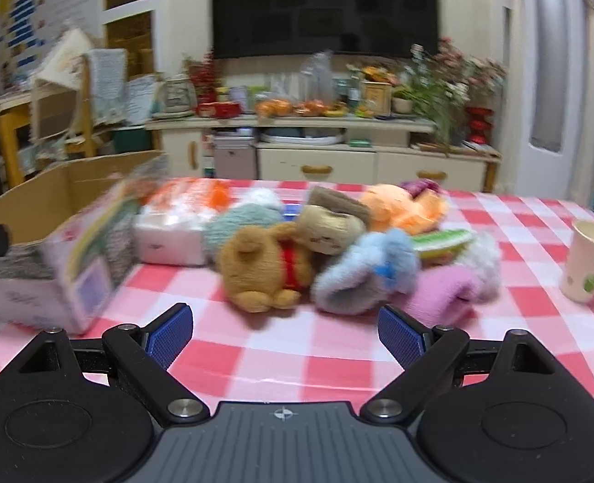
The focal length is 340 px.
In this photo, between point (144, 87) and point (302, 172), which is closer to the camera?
point (302, 172)

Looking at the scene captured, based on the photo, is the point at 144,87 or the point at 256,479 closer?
the point at 256,479

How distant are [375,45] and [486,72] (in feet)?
1.83

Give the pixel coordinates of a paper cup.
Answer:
(590, 266)

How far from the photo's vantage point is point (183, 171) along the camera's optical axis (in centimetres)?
170.6

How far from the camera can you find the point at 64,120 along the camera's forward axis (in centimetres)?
153.0

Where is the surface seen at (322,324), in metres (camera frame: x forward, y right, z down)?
(0.231, 0.018, 0.057)

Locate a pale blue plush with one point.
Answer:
(366,278)

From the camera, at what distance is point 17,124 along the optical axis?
1.38 meters

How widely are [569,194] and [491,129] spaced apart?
1.727ft

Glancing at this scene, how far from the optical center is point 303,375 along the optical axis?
0.19 m

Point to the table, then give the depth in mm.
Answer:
[306,358], 203 mm

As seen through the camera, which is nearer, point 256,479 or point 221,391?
point 256,479

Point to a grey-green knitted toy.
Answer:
(237, 223)

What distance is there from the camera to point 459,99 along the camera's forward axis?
1.31 m

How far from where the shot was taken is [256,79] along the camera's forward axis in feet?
5.52

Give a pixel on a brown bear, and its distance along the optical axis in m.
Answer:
(265, 271), 0.221 m

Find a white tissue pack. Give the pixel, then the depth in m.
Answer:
[173, 230], 0.271 m

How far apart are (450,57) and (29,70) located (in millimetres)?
3203

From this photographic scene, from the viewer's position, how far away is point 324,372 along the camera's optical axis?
0.631 ft

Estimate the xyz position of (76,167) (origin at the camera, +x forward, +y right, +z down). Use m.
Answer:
(0.363, -0.282, -0.092)

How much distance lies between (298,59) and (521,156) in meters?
1.19

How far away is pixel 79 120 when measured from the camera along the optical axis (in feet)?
5.08
